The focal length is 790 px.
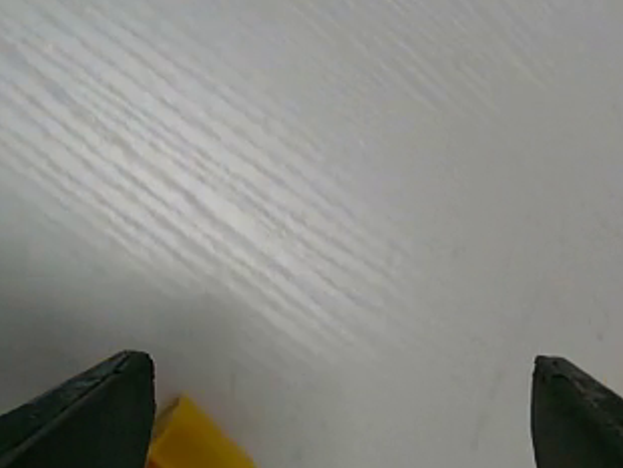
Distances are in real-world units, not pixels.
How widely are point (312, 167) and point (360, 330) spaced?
0.05 m

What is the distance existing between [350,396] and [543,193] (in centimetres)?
9.6

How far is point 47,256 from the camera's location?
0.698 feet

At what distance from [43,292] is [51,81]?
0.181ft

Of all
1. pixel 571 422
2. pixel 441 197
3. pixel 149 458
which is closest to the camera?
pixel 571 422

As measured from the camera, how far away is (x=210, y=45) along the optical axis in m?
0.23

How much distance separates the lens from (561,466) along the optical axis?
12.0 cm

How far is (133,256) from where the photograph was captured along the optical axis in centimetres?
22.0

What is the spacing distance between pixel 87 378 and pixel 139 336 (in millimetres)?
91

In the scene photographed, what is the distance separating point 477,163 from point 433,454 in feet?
0.32

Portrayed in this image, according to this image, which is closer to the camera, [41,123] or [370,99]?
[41,123]

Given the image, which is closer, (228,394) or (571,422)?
(571,422)

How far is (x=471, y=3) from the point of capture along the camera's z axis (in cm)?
25.5

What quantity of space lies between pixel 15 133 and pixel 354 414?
0.13 metres

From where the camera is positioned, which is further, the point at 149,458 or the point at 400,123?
the point at 400,123

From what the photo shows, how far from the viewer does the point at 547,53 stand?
0.869 feet

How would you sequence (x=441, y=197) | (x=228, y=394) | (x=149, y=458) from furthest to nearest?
(x=441, y=197) > (x=228, y=394) > (x=149, y=458)

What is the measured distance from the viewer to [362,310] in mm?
244

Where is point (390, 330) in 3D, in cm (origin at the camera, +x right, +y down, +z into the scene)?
(2.5, 3.1, 24.7)

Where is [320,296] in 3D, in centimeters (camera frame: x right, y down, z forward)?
(0.3, 1.9, 23.9)

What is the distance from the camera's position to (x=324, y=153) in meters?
0.24

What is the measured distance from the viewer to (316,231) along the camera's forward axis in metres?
0.24

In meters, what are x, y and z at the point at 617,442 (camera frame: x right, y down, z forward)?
(0.038, 0.026, 0.095)
